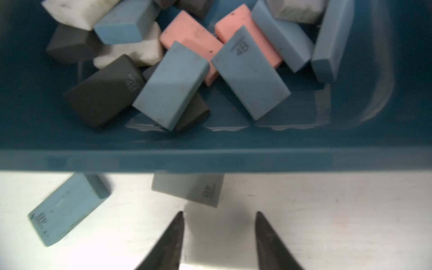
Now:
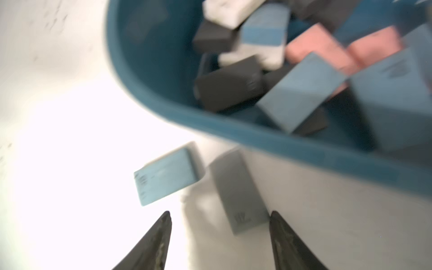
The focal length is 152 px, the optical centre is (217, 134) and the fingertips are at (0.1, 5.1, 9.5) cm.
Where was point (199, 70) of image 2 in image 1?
[78, 81]
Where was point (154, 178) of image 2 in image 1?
[53, 213]
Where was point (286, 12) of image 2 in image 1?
[146, 2]
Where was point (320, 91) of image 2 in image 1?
[187, 79]
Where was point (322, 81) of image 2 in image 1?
[188, 68]
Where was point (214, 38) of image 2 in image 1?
[69, 45]
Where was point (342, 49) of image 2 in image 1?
[209, 32]
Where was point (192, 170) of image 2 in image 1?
[94, 190]
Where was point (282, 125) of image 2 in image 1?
[159, 123]
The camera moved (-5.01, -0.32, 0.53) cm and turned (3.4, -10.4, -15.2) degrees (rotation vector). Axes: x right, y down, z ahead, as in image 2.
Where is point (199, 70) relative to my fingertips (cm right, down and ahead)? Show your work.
Match in image 1: (78, 81)
Lens distortion: small
With the camera's turn undone = (78, 81) rotated by (-3.4, 10.4, 15.2) degrees = (138, 70)
Shift in x = 138 - 199 = -61 px
Pixels from centre = 138 - 217 = -79 px
Depth = (focal length * move right - pixels from centre * move ahead) / shift = (152 * (-5.01) - (-79) * 0.53) / (-61) = (-761.52 - (-41.87)) / (-61) = -719.65 / (-61) = 11.8 cm
Right of the camera ≈ -1.4 cm
Down from the camera ≈ -4.6 cm
Offset = (right, down, depth) - fingertips = (-1.4, -4.6, 11.8) - (0.1, 5.1, 9.5) = (-1.5, -9.7, 2.3) cm
Would the fingertips close on that exact spot? no
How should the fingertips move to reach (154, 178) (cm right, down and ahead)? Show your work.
Match in image 1: (53, 213)
Lens distortion: small
With the camera's turn undone = (53, 213) rotated by (-3.4, 10.4, 15.2) degrees = (88, 174)
Shift in x = 88 - 154 = -66 px
Pixels from centre = 88 - 217 = -129 px
Depth = (focal length * move right - pixels from centre * move ahead) / shift = (152 * (-5.01) - (-129) * 0.53) / (-66) = (-761.52 - (-68.37)) / (-66) = -693.15 / (-66) = 10.5 cm
Right of the camera = (x - centre x) * depth / focal length = (154 - 217) * 10.5 / 152 = -4.4 cm
Down from the camera = (y - centre y) * depth / focal length = (178 - 134) * 10.5 / 152 = 3.0 cm
Offset = (right, down, depth) - fingertips = (-4.4, 3.0, 10.5) - (0.1, 5.1, 9.5) = (-4.5, -2.1, 1.0) cm
Would the fingertips close on that exact spot? no
